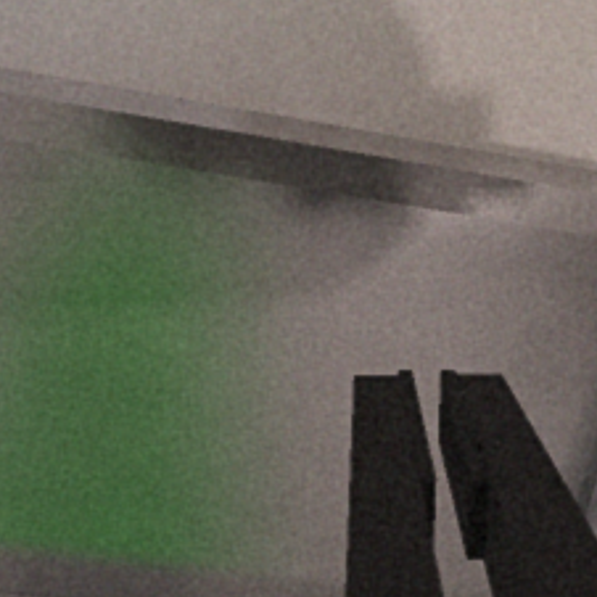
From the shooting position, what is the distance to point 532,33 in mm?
171

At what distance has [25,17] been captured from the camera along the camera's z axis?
0.538ft

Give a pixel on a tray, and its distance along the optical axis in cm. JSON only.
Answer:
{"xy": [162, 376], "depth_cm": 19.2}

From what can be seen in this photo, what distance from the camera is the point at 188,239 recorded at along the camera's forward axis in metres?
0.180

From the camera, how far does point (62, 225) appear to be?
178 mm
